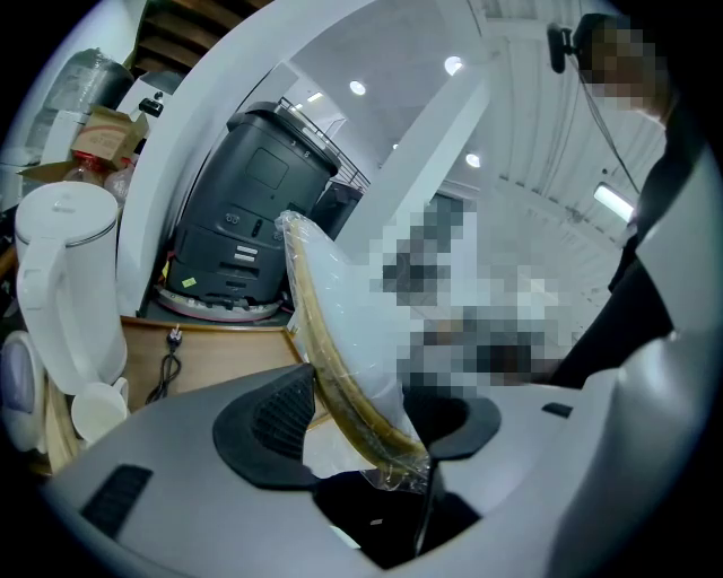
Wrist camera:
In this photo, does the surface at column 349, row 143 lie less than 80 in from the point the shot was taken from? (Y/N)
N
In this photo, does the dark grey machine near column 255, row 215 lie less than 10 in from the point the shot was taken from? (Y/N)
N
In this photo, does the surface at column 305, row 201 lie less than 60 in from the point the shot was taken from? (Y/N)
Y
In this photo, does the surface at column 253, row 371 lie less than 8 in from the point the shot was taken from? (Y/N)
N
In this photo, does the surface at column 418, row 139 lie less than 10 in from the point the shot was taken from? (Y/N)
N
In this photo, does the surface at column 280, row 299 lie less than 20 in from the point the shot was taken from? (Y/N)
N
